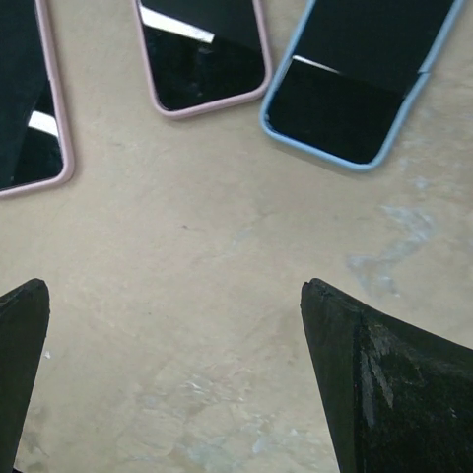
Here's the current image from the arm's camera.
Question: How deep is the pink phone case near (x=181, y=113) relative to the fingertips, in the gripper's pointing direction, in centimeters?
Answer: 14.5 cm

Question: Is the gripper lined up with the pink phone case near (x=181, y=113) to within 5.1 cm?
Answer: yes

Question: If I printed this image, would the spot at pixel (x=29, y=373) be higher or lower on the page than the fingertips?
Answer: lower

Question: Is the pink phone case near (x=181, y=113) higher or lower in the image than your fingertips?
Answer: higher

